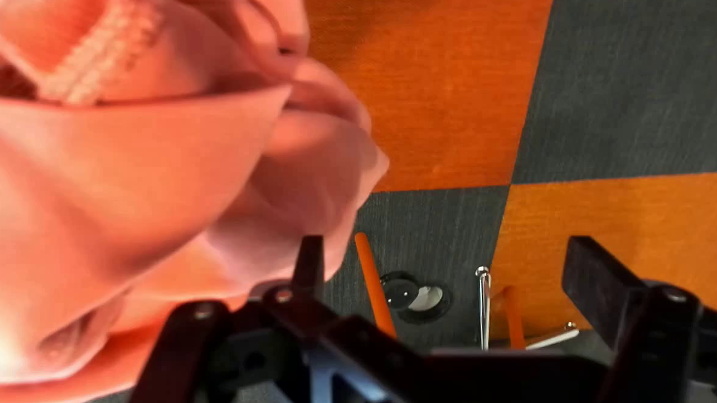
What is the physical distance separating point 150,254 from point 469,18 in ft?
3.20

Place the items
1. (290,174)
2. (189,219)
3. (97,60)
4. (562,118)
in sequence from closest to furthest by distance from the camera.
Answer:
(97,60) < (189,219) < (290,174) < (562,118)

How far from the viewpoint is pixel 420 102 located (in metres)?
1.03

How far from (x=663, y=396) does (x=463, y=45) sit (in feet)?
3.27

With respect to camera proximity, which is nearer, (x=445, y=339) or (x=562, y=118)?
(x=562, y=118)

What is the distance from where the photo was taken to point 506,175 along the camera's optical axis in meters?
1.20

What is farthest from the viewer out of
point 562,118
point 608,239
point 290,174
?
point 608,239

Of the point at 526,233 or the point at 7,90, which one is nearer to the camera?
the point at 7,90

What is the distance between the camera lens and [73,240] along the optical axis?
0.10 m

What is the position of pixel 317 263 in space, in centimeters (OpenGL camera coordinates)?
(-1.3, -1.9, -13.7)

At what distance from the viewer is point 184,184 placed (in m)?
0.10

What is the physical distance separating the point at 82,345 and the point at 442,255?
1.27 metres

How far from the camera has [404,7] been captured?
0.92 metres

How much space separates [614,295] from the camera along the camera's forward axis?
0.13 meters

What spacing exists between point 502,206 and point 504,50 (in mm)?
453

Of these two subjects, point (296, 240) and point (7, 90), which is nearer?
point (7, 90)

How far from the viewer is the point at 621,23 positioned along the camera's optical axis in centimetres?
100.4

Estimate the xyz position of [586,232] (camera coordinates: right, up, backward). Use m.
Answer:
(0.707, -0.097, -1.384)

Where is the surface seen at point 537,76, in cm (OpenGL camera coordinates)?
(42.0, 29.3, -104.6)

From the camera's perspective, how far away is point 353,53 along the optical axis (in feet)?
3.09

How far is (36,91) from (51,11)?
0.65 inches

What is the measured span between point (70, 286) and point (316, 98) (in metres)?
0.11

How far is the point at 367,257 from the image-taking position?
115.0cm
